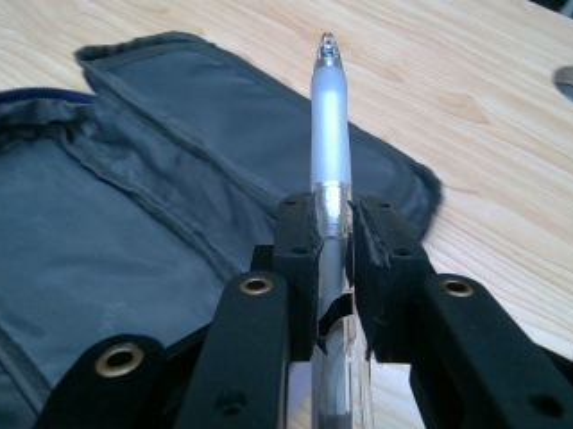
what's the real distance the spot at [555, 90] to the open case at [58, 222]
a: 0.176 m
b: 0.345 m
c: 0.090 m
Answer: b
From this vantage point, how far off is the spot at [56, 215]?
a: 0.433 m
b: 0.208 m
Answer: b
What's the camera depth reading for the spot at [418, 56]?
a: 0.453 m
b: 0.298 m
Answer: b
